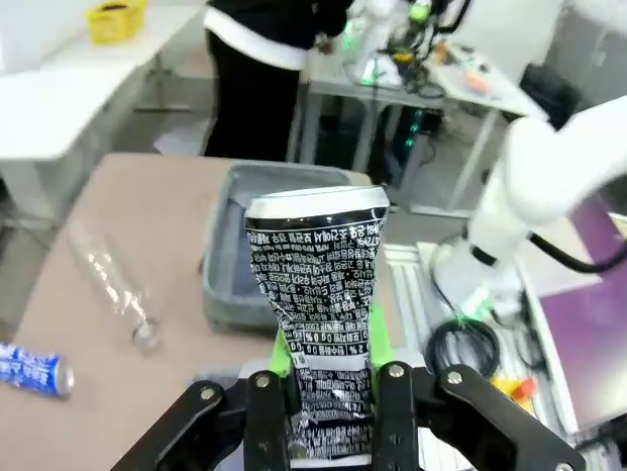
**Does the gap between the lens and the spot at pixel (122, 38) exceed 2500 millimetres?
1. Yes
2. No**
2

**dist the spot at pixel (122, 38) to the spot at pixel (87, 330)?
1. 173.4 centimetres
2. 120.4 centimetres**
1

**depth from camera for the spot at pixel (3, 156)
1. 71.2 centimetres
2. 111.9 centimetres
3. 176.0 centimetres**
1

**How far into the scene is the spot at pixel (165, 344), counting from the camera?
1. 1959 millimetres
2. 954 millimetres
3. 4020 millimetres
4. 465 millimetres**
4

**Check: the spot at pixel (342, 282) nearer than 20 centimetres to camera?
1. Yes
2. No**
1

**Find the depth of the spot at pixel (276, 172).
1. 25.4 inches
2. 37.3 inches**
1

